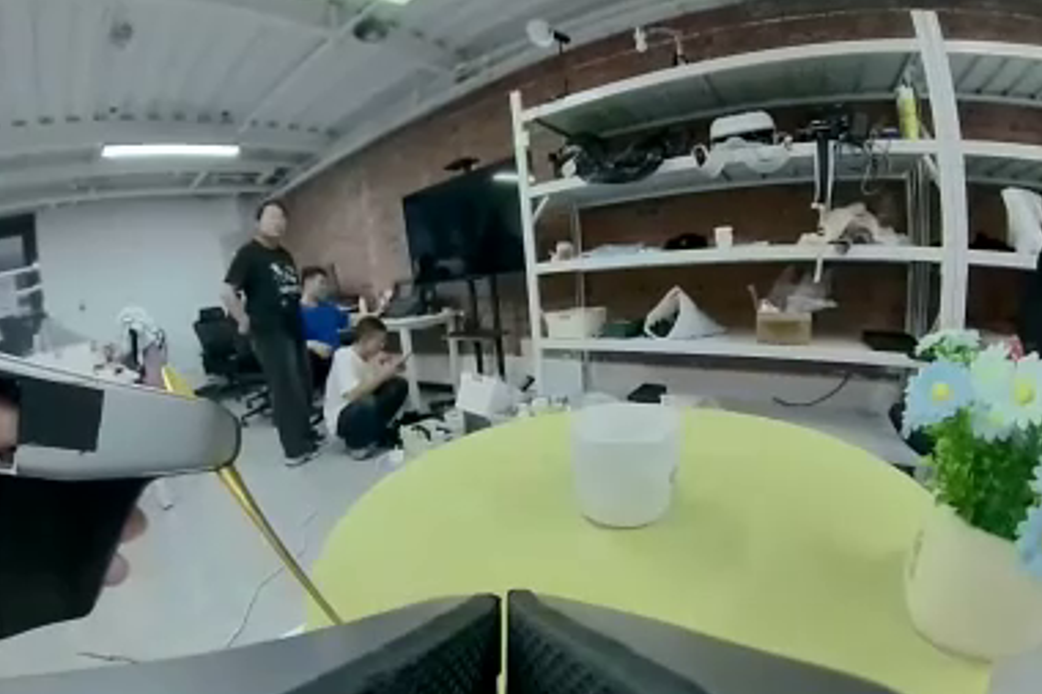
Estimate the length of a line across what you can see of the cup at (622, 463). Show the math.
Actual size ≈ 9.6 cm
Edges: (571, 463), (678, 463)
Apparent size = 678 − 571 = 107 px
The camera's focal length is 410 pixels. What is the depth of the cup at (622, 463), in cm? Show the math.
Depth = focal length × actual size ÷ apparent size = 410 × 9.6 ÷ 107 = 36.8 cm
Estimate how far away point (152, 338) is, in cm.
304.6
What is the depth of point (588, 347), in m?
2.28
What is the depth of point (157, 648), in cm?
112.1
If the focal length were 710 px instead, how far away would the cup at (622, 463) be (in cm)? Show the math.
Depth = focal length × actual size ÷ apparent size = 710 × 9.6 ÷ 107 = 63.7 cm
